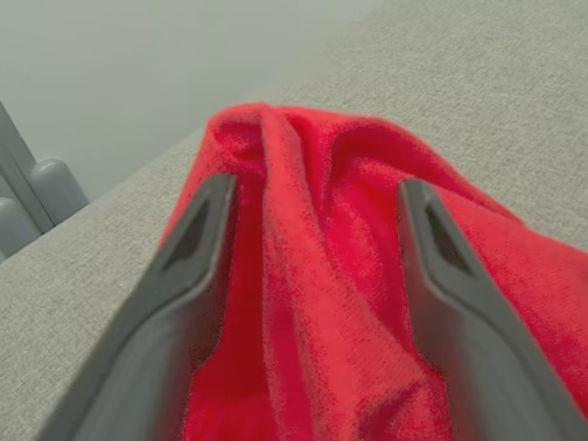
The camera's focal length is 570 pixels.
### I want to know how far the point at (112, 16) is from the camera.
Roughly 0.597 metres.

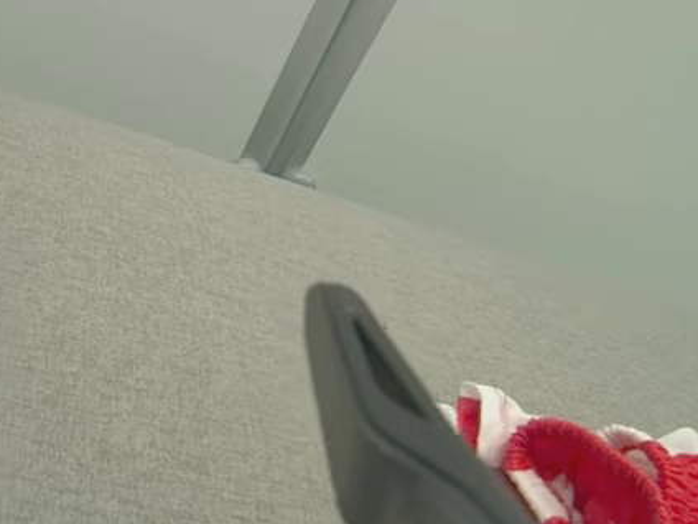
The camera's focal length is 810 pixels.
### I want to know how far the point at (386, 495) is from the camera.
Roughly 0.089 metres.

